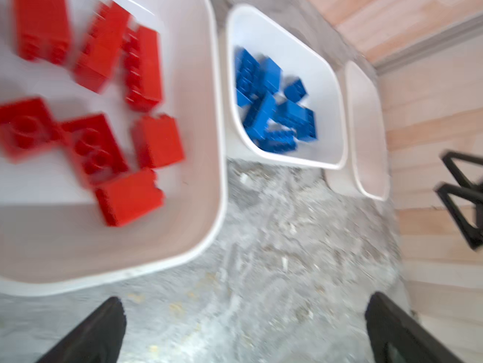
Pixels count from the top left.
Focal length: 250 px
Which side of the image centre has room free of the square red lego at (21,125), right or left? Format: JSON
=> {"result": "right"}
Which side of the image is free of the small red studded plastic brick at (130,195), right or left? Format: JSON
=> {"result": "right"}
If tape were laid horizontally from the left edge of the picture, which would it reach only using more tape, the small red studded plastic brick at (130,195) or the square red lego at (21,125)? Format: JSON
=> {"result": "the small red studded plastic brick"}
